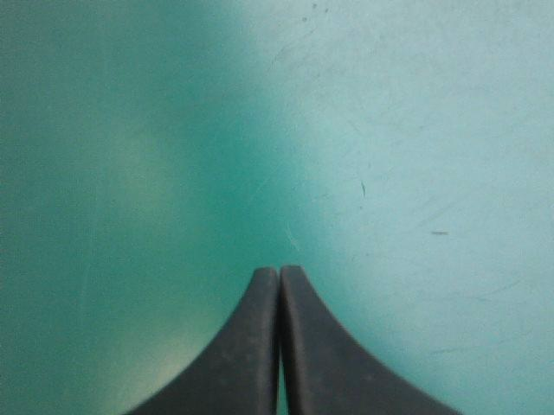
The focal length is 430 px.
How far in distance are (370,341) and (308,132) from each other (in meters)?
0.132

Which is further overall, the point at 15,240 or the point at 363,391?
the point at 15,240

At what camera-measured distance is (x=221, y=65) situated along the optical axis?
1.014 feet

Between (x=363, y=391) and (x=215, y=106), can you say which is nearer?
(x=363, y=391)

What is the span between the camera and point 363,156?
0.875ft

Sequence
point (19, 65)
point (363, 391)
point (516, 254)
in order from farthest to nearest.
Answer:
point (19, 65) > point (516, 254) > point (363, 391)

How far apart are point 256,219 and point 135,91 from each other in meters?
0.137

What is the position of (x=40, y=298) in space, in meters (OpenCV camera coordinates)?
(-0.151, 0.073, 0.280)

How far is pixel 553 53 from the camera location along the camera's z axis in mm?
260

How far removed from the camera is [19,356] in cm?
27.1

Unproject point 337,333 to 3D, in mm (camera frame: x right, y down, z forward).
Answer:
(12, 28, 82)

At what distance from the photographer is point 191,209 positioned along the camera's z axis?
280 mm

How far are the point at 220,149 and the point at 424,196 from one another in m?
0.134

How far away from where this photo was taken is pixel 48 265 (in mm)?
286

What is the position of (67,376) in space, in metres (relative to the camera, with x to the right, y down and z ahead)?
(-0.125, 0.115, 0.262)

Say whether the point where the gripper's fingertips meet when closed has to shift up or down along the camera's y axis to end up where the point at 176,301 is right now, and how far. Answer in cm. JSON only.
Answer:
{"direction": "down", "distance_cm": 3.9}

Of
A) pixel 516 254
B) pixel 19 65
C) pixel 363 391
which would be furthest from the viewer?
pixel 19 65

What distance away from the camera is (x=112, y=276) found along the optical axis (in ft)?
0.904

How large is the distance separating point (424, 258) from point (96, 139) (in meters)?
0.235

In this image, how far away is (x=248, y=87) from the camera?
0.982 feet

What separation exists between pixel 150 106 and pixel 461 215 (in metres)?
0.219

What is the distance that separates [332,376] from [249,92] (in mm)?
251

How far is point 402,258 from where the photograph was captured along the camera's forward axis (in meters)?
0.244

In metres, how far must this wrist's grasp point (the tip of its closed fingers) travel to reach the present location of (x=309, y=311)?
0.031

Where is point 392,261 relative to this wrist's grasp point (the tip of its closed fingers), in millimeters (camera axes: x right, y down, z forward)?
(66, 12, 124)

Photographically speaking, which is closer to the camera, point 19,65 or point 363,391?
point 363,391

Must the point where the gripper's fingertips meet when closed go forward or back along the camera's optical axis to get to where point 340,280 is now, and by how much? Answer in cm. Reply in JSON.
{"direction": "forward", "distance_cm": 12.7}
